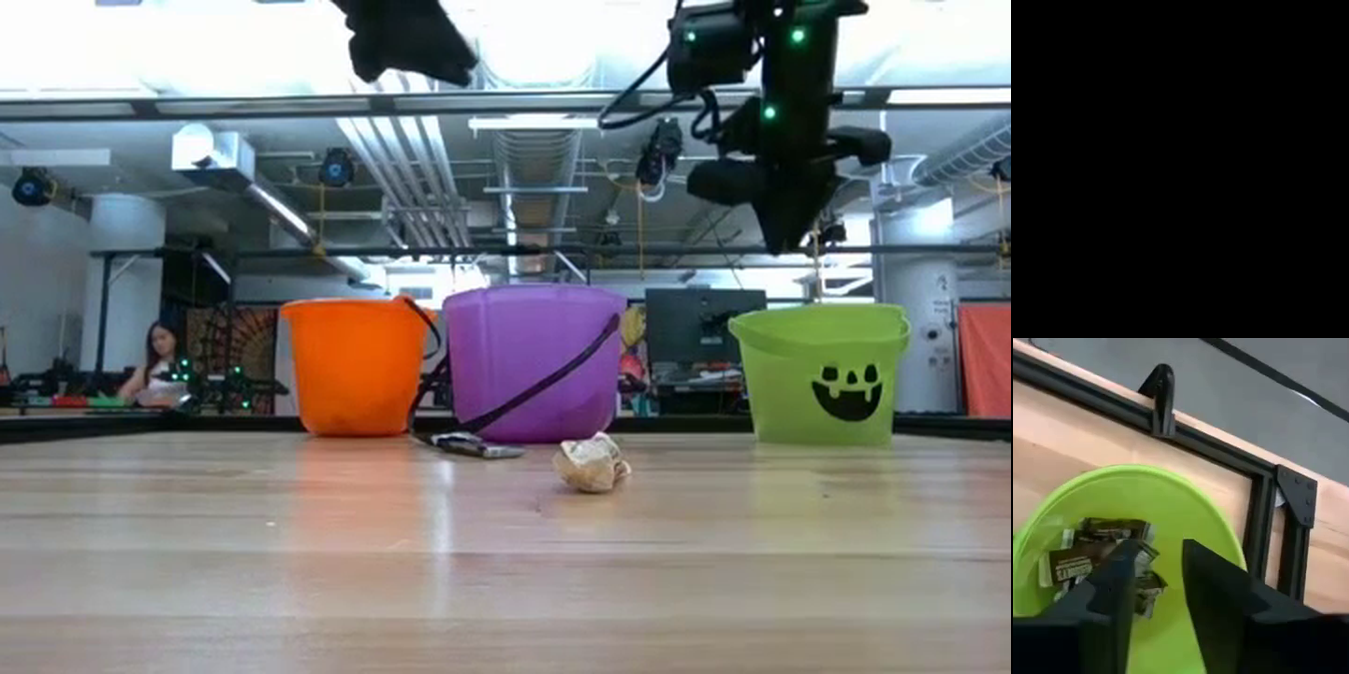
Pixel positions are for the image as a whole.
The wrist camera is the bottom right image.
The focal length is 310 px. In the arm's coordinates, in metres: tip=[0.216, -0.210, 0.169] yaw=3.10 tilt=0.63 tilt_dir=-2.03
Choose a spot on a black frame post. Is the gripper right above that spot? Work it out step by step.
Black frame post: at (1159, 394)
Going straight down, the gripper lands at: (1091, 564)
Offset right in the image ~ 0.059 m
Offset up in the image ~ 0.170 m
Image right, in the arm's axes = (cos(yaw), sin(yaw)) = (cos(3.10), sin(3.10)) = (-0.999, 0.042)
Image up, in the arm's axes = (-sin(yaw), cos(yaw)) = (-0.042, -0.999)
Move = offset right * image right + offset up * image up = 0.059 * (-0.999, 0.042) + 0.170 * (-0.042, -0.999) = (-0.066, -0.167) m
Target = tip + move = (0.216, -0.210) + (-0.066, -0.167) = (0.150, -0.377) m
Length of the move = sqrt((-0.066)**2 + (-0.167)**2) = 0.180 m
Lined up (within 0.02 m)? 0.180 >= 0.02, so no
